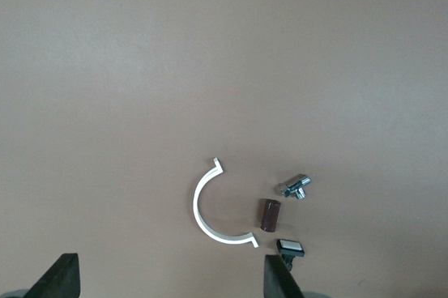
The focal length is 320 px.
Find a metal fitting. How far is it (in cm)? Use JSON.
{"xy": [292, 187], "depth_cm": 61.8}
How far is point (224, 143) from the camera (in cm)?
62.9
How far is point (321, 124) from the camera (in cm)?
61.4
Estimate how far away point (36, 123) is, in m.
0.638
